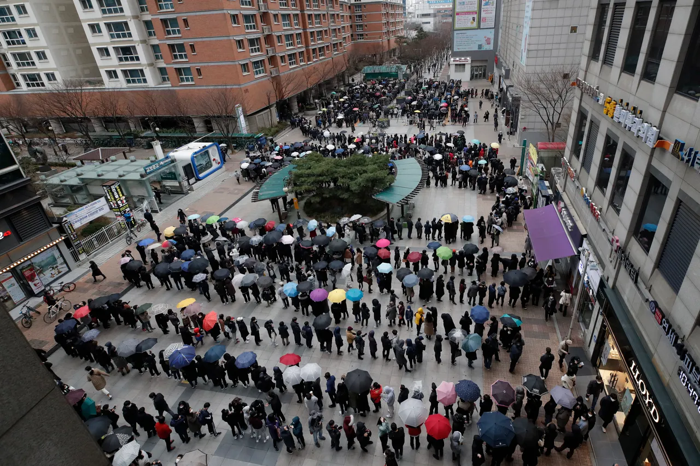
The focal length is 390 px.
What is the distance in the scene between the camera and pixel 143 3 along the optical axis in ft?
129

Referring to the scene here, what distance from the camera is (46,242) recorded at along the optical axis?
62.2 ft

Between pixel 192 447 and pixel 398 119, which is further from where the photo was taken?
pixel 398 119

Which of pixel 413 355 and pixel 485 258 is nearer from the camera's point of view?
pixel 413 355

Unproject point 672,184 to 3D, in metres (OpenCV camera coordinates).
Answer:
(6.97, -1.05, 8.41)

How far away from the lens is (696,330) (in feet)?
23.7

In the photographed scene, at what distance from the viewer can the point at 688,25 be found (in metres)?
7.93

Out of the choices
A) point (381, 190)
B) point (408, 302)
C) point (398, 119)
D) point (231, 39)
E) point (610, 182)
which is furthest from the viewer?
point (398, 119)

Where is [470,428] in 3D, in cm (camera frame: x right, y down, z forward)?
(330, 534, 1066)

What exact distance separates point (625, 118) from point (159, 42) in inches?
1680

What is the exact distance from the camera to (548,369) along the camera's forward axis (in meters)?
11.4

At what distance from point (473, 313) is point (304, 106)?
166 ft

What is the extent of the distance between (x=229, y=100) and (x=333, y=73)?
94.7ft

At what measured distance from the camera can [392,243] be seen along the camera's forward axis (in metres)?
20.1

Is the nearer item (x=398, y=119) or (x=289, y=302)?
(x=289, y=302)

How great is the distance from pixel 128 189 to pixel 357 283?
61.1ft

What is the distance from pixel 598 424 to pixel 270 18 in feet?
157

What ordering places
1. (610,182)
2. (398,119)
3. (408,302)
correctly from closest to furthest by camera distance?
1. (610,182)
2. (408,302)
3. (398,119)

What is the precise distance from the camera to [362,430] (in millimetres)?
9508

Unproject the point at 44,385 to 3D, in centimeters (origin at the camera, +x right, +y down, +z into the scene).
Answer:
(-312, 156, 397)

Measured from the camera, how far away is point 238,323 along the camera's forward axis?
13633 mm

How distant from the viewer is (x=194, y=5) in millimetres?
36688

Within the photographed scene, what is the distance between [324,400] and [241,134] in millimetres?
32632
